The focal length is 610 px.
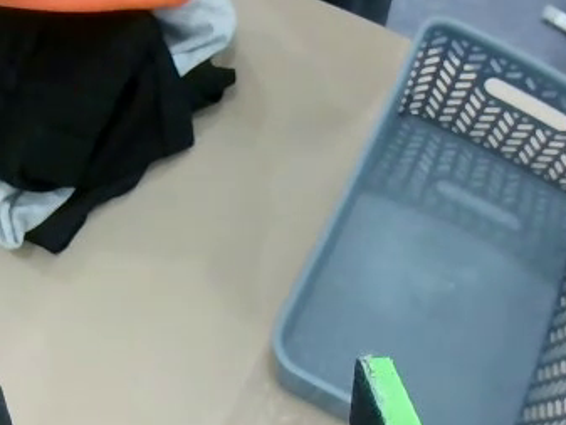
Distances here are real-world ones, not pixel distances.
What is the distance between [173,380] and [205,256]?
0.346 feet

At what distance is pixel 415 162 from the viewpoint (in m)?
0.55

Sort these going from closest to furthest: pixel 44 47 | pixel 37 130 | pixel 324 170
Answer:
pixel 37 130, pixel 44 47, pixel 324 170

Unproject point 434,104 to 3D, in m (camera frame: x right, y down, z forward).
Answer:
(0.139, -0.098, 0.545)

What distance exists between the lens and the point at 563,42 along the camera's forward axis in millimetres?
1842

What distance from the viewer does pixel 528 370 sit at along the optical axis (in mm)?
482

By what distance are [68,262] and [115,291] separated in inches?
1.89

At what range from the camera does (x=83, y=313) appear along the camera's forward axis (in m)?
0.47

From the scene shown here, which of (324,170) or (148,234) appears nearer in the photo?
(148,234)

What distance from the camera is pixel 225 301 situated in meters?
0.48

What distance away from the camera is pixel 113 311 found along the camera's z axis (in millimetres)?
471

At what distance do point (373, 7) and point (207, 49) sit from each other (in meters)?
0.42

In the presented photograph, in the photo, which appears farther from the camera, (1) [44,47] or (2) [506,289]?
(2) [506,289]

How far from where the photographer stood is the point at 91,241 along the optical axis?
493 mm

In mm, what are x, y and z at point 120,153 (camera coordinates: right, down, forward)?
(-131, -48, 482)

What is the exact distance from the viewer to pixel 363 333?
18.89 inches

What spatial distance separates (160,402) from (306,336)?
12.4 centimetres

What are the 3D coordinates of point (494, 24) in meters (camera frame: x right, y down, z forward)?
(0.692, -0.602, 1.839)

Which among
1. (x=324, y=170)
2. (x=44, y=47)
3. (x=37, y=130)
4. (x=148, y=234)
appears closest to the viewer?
(x=37, y=130)

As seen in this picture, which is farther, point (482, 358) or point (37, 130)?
point (482, 358)

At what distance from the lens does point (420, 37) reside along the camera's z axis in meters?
0.45

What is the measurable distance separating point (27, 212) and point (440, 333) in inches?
13.67

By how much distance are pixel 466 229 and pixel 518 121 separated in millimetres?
106
